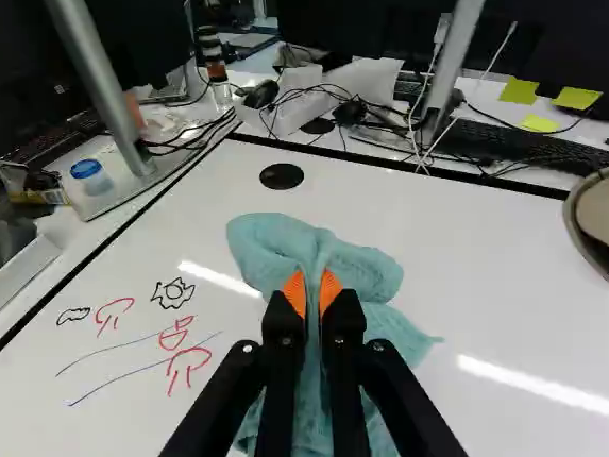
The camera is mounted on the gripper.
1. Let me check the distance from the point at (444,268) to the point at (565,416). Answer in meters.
0.194 meters
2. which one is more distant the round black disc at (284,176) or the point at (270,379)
the round black disc at (284,176)
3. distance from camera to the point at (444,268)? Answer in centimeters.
36.0 centimeters
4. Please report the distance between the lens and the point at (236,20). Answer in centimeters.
490.6 centimeters
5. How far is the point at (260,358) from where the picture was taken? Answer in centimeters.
11.8 centimeters
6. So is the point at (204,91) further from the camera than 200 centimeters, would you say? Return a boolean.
false
